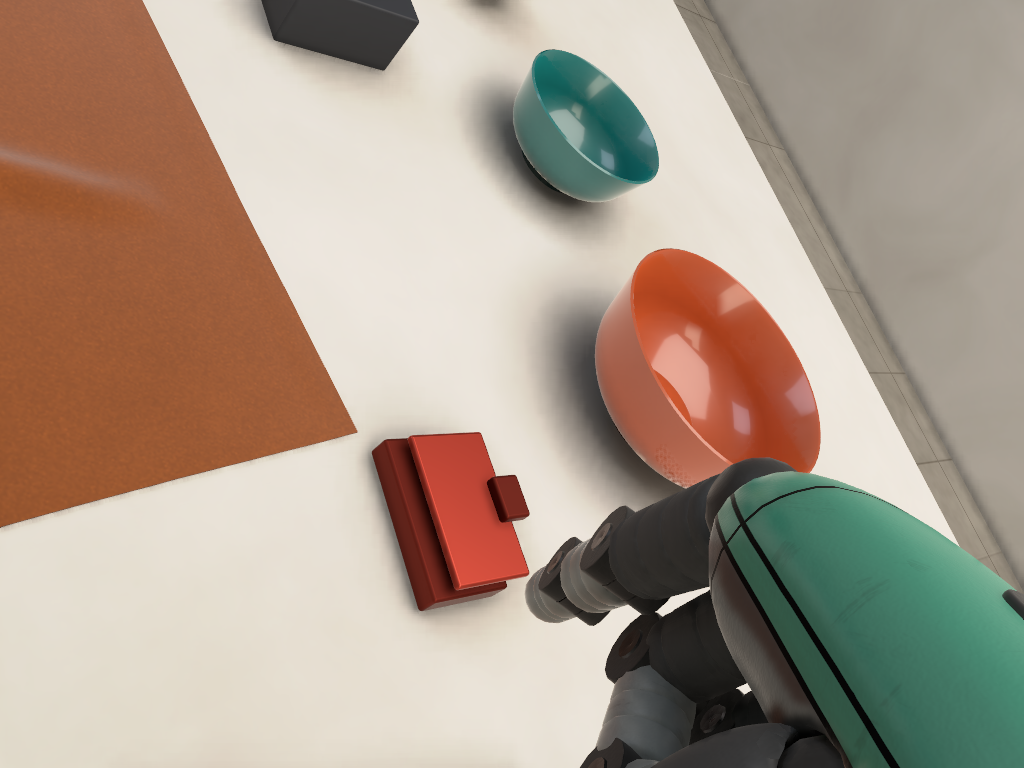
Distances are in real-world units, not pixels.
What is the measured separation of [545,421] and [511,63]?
1.192 ft

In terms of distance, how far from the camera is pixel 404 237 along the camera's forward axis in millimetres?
596

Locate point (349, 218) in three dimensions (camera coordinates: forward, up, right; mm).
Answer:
(573, 103, -101)

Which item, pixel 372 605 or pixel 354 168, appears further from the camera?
pixel 354 168

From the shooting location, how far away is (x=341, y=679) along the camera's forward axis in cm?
41.9

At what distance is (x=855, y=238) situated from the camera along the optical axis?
3.04 m

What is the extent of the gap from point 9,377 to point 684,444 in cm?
36.1

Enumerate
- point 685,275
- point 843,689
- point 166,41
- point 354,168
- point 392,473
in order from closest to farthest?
point 843,689
point 392,473
point 166,41
point 354,168
point 685,275

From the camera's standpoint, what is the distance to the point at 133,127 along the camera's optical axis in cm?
50.1

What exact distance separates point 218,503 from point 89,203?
0.17 metres

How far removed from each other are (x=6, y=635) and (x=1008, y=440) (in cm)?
287.4

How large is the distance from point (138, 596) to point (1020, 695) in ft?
1.20

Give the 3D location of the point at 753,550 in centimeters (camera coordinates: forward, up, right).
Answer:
(11.8, -2.1, 3.1)

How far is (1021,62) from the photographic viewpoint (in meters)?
2.67

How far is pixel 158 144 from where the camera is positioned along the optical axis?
0.51 meters

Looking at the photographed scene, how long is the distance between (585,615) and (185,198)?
386 millimetres

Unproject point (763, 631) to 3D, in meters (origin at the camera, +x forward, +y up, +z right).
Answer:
(0.108, -0.029, 0.030)

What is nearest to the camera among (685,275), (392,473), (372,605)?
(372,605)

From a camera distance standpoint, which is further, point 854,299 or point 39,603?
point 854,299

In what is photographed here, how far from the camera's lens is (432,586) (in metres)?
0.46

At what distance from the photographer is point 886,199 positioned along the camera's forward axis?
2.97 m

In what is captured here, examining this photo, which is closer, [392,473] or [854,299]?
[392,473]

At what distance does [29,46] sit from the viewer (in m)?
0.48
